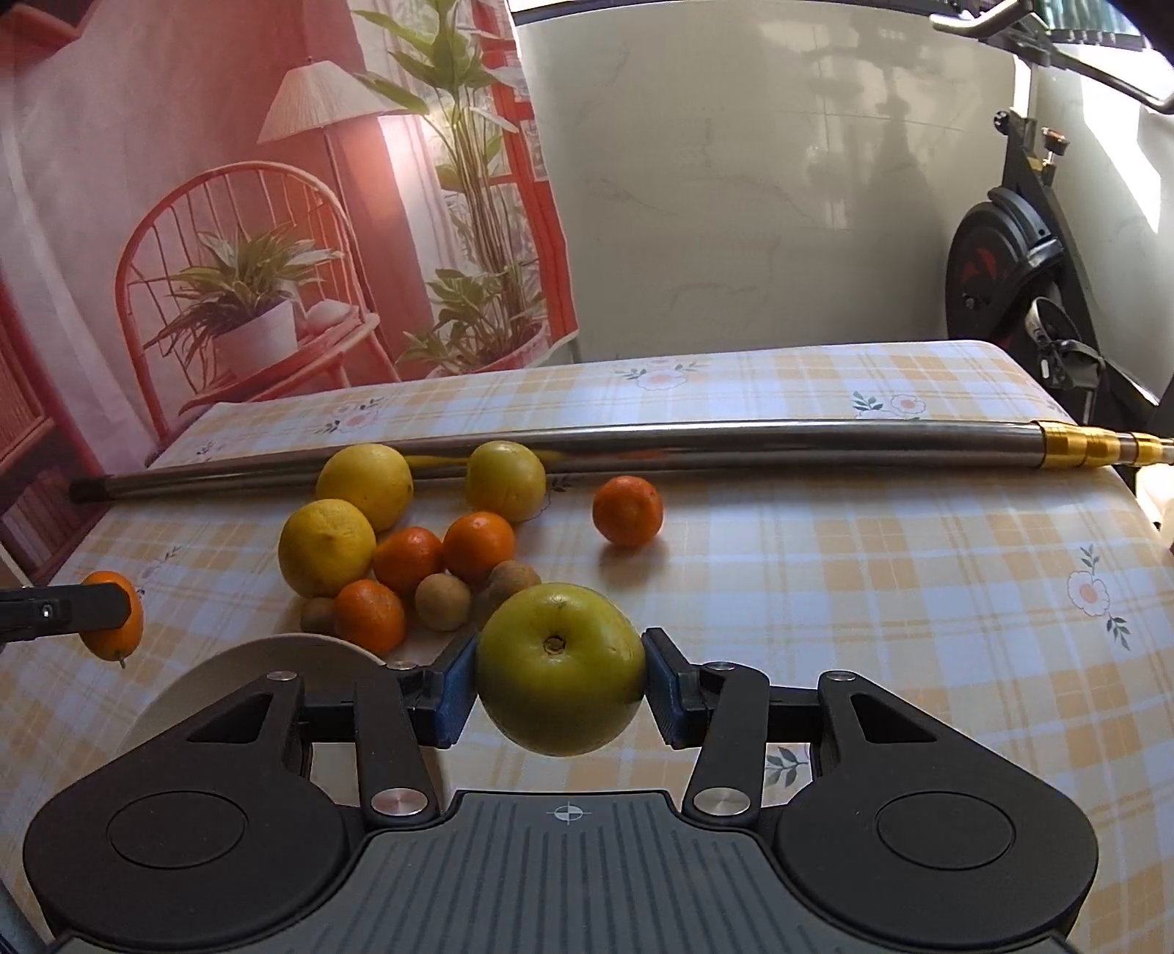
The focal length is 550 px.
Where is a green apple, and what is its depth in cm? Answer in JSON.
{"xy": [560, 657], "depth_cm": 11.9}
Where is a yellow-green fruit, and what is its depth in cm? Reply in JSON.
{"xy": [365, 475], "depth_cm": 30.1}
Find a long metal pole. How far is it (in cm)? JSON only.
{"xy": [711, 445], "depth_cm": 29.7}
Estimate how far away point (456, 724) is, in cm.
10.0
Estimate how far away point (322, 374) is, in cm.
82.3
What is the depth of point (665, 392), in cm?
39.4
